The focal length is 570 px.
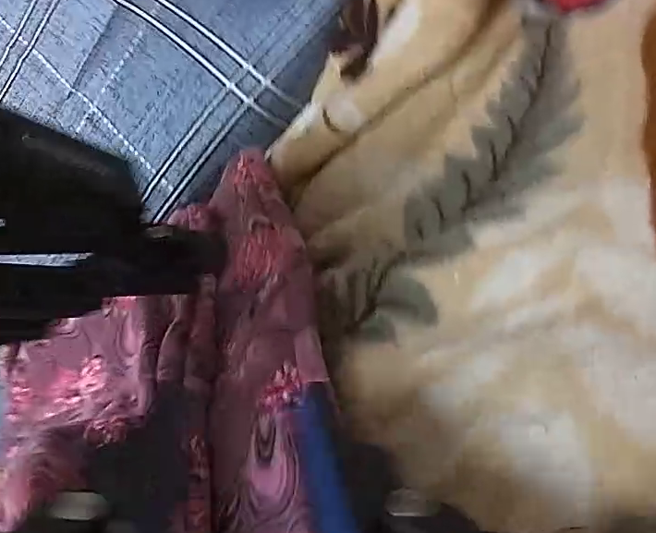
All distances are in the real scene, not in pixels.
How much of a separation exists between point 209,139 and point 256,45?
0.182ft

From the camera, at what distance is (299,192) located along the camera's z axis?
0.224 m

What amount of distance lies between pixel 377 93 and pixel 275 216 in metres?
0.059

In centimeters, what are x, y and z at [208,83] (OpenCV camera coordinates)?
(-6.1, -9.7, 28.4)

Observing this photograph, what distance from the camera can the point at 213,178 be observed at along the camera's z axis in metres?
0.294

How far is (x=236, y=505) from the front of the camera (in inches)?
5.27

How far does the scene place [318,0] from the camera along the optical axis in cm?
27.0

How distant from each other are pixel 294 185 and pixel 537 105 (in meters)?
0.101

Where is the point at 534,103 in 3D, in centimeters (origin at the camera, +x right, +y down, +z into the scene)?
(7.8, -5.8, 19.4)

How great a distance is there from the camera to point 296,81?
0.278 m

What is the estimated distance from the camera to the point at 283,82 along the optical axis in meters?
0.279

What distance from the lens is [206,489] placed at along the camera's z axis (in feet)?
0.477

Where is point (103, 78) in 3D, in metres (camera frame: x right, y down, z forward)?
(-0.125, -0.108, 0.293)

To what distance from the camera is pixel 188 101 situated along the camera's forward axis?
0.941ft

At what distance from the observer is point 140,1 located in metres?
0.282
